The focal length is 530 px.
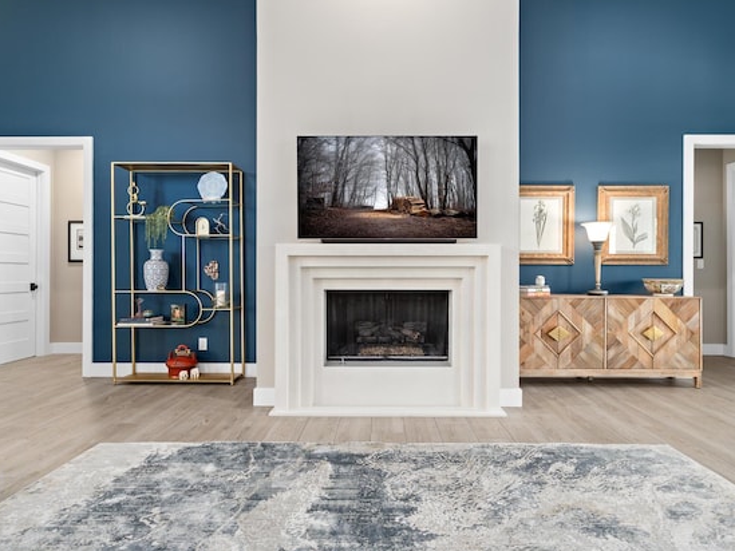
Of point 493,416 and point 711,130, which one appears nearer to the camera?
point 493,416

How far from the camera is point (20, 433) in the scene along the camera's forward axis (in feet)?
10.4

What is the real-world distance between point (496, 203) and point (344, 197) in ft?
3.69

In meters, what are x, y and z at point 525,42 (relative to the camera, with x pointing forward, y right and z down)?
(4.88, 1.47, -2.18)

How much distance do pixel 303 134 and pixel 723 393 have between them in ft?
12.7

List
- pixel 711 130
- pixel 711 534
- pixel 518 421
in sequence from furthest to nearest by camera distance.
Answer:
pixel 711 130 → pixel 518 421 → pixel 711 534

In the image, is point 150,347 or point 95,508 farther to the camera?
point 150,347

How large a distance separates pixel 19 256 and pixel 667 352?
6573 mm

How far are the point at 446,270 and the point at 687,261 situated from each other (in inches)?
105

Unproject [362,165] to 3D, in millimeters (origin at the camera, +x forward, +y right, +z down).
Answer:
(3638, -35, -760)

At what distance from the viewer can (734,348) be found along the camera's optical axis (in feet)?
19.5

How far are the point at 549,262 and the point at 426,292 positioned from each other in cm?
165

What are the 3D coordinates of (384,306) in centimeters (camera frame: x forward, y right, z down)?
(386, 13, 23)

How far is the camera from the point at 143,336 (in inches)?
198

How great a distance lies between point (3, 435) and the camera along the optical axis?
10.3 ft

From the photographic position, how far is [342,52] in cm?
390

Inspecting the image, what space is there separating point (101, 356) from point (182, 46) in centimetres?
301

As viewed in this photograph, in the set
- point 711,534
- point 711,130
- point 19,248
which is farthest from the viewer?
point 19,248

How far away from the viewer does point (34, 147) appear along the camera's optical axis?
5.10m

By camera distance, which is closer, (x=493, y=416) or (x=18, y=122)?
(x=493, y=416)

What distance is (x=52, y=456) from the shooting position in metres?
2.77

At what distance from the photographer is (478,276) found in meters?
3.66

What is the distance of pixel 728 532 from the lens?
1860 mm
